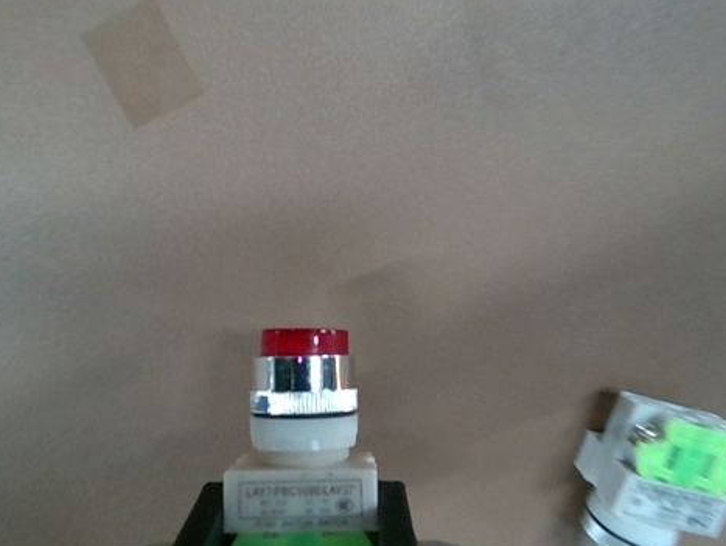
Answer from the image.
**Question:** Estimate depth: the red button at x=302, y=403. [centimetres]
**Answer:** 15.0

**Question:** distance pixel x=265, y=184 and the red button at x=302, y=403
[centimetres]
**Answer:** 7.0

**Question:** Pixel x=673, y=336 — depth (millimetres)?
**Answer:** 207

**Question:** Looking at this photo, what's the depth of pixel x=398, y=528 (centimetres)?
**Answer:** 13.3

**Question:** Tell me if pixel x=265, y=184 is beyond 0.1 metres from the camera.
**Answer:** Yes.

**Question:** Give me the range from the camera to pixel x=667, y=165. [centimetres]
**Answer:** 19.3

